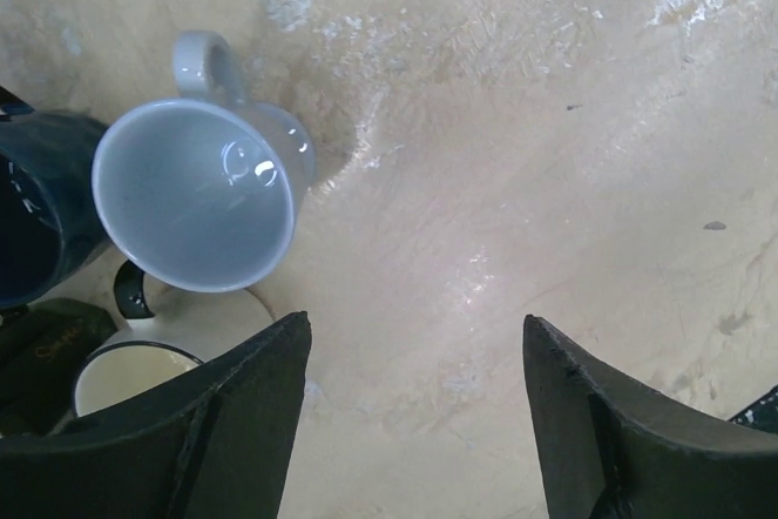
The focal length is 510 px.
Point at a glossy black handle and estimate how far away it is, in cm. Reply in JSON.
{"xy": [129, 281], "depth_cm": 25.5}
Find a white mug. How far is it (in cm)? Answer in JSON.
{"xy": [205, 155], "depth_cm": 25.6}
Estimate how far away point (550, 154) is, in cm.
30.6
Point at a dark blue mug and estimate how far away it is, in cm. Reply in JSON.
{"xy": [22, 234], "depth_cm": 26.3}
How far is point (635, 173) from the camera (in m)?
0.31
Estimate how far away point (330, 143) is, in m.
0.30
